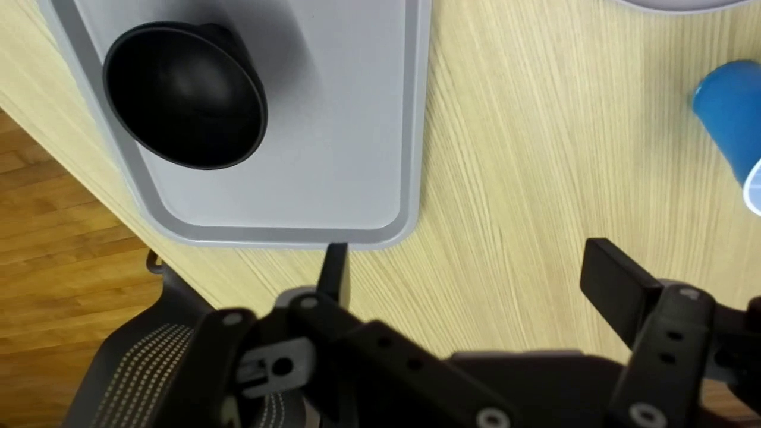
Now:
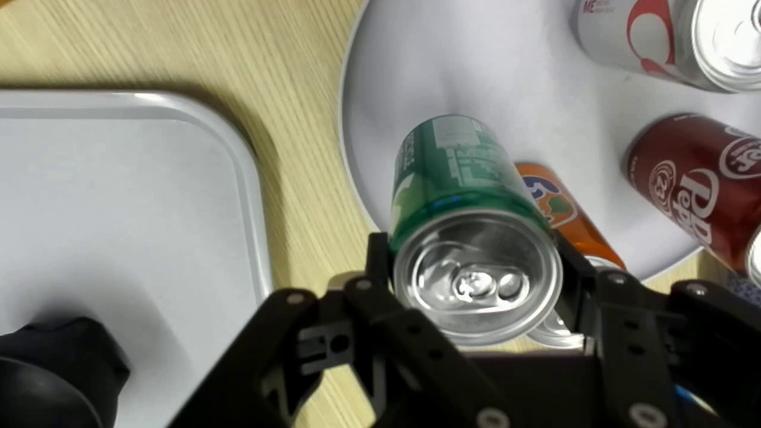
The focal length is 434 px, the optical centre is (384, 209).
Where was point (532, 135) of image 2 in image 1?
out of view
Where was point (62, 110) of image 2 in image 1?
out of view
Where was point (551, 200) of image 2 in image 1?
out of view
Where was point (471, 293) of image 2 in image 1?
out of view
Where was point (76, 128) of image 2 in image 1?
out of view
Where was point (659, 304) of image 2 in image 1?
on the gripper
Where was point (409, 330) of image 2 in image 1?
on the gripper
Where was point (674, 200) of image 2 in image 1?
out of view
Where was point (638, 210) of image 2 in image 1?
out of view
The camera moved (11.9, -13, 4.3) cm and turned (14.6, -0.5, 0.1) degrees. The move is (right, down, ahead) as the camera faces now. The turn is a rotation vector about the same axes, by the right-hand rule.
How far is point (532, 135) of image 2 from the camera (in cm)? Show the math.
In image 1: out of view, so can't triangulate
Depth by eye ≈ 27.0 cm
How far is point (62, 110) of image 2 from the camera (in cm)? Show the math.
In image 1: out of view, so can't triangulate
Depth by eye ≈ 26.3 cm
